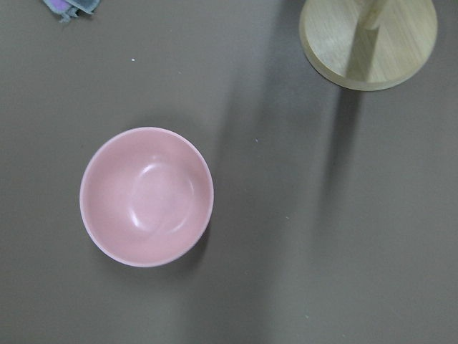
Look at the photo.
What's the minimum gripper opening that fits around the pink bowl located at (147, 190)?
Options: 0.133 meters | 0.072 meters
0.133 meters
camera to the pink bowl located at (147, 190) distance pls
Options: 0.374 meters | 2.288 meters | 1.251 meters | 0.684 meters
0.374 meters
